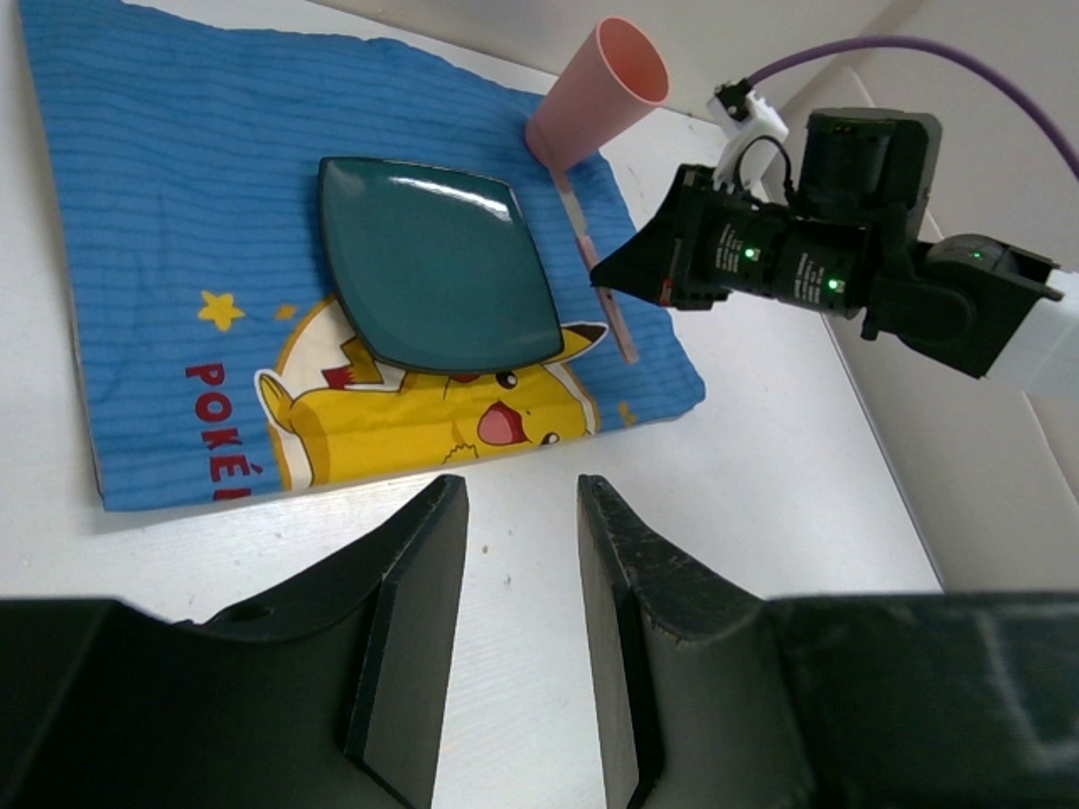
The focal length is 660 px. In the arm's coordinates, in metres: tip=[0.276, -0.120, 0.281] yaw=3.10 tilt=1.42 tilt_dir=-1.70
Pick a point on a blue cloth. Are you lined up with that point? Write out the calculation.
Blue cloth: pixel (189, 130)
Spot straight below the gripper: (266, 655)
Offset right in the picture ≈ -0.116 m
Offset up in the picture ≈ 0.314 m
Picture right, in the arm's axes = (cos(yaw), sin(yaw)) = (cos(3.10), sin(3.10)) = (-0.999, 0.042)
Picture up, in the arm's axes = (-sin(yaw), cos(yaw)) = (-0.042, -0.999)
Move = offset right × picture right + offset up × picture up = -0.116 × (-0.999, 0.042) + 0.314 × (-0.042, -0.999) = (0.103, -0.319) m
Target = tip + move = (0.276, -0.120) + (0.103, -0.319) = (0.379, -0.439) m
Distance to move = √(0.103² + (-0.319)²) = 0.335 m
Lined up (within 0.02 m)? 0.335 ≥ 0.02, so no
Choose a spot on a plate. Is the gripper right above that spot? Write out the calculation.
Plate: pixel (440, 278)
Spot straight below the gripper: (266, 655)
Offset right in the picture ≈ 0.068 m
Offset up in the picture ≈ 0.271 m
Picture right, in the arm's axes = (cos(yaw), sin(yaw)) = (cos(3.10), sin(3.10)) = (-0.999, 0.042)
Picture up, in the arm's axes = (-sin(yaw), cos(yaw)) = (-0.042, -0.999)
Move = offset right × picture right + offset up × picture up = 0.068 × (-0.999, 0.042) + 0.271 × (-0.042, -0.999) = (-0.079, -0.268) m
Target = tip + move = (0.276, -0.120) + (-0.079, -0.268) = (0.197, -0.388) m
Distance to move = √((-0.079)² + (-0.268)²) = 0.279 m
Lined up (within 0.02 m)? 0.279 ≥ 0.02, so no
